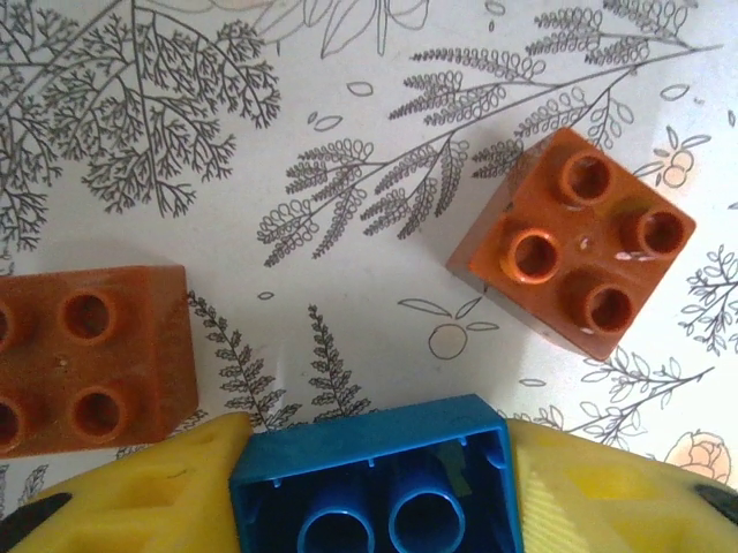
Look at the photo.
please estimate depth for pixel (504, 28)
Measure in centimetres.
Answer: Around 9.8 centimetres.
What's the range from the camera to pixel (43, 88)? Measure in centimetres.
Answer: Around 9.4 centimetres.
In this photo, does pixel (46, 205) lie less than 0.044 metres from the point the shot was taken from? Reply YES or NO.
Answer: NO.
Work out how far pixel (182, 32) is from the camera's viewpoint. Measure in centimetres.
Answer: Around 9.5 centimetres.
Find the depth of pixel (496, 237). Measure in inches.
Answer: Around 3.1 inches.
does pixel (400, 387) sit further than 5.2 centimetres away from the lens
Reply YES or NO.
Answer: YES.
